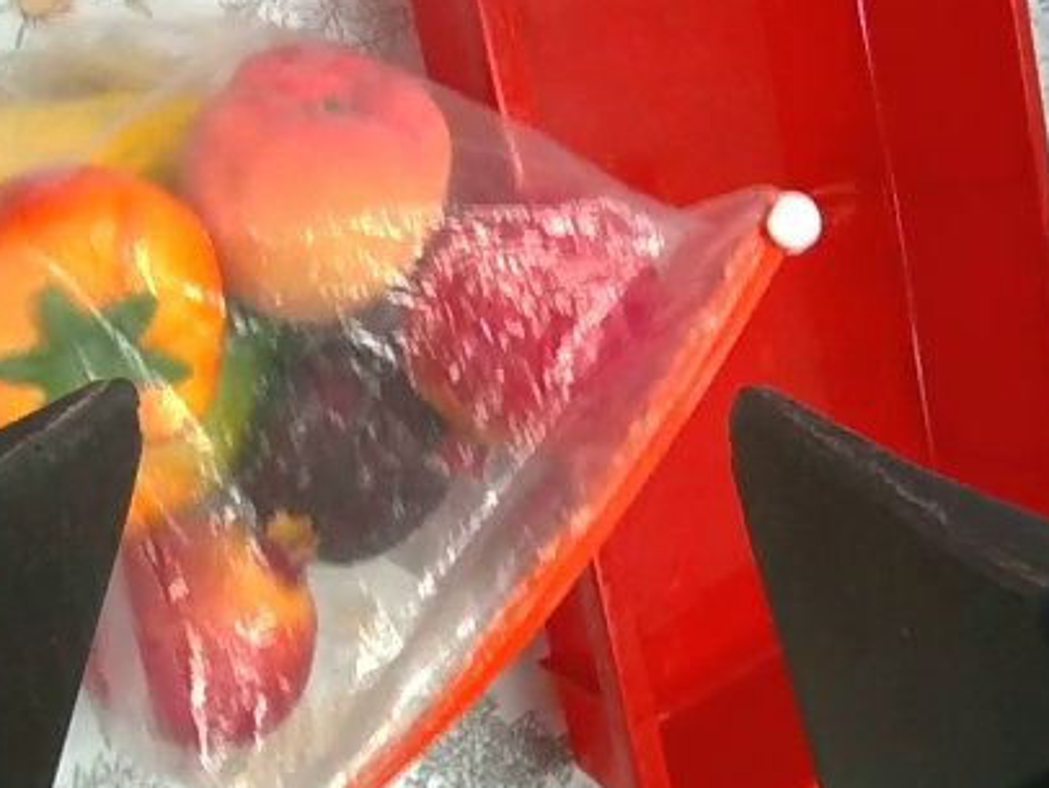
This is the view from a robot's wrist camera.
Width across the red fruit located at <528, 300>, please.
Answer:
I'd estimate 0.074m.
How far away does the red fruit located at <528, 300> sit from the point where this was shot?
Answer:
It's roughly 0.270m from the lens.
